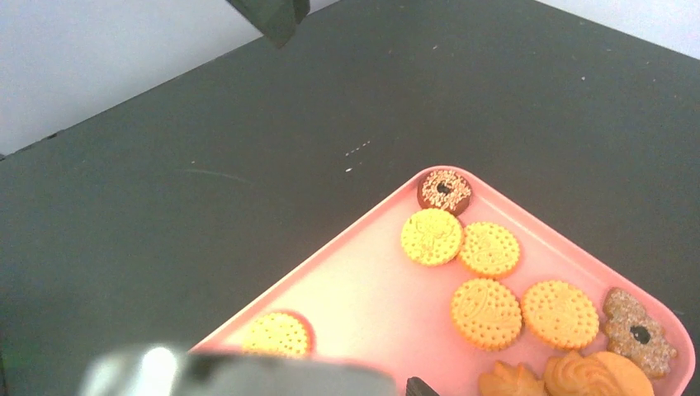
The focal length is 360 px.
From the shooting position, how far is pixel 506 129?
36.1cm

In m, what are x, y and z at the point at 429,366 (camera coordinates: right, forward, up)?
(0.055, 0.235, -0.111)

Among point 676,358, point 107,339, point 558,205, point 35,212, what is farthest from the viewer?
point 35,212

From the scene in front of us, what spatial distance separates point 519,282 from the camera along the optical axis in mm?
263

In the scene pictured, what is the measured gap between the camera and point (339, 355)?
0.24 m

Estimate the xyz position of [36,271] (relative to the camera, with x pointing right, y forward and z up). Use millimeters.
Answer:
(-270, 308, -63)

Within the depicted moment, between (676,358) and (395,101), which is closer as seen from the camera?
(676,358)

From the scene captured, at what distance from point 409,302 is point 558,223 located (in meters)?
0.14

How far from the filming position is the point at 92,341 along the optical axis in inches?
10.52

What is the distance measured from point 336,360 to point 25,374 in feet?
0.74

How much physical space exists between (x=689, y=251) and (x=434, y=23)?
38.7 centimetres

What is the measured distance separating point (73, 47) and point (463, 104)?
0.47 m

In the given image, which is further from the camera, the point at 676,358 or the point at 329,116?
the point at 329,116

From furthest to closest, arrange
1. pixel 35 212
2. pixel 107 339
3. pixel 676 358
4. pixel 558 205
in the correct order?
pixel 35 212, pixel 558 205, pixel 107 339, pixel 676 358

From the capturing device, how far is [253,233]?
312mm

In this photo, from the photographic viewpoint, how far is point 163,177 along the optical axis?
1.186 feet

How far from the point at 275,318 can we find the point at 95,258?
0.599ft

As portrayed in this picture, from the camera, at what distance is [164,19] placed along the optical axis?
1.576ft

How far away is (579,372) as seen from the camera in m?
0.21

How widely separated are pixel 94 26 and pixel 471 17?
0.49m

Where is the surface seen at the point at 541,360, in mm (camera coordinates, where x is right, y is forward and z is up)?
(128, 231, -105)

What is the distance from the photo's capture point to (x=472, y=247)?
0.891ft

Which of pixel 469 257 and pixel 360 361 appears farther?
pixel 469 257
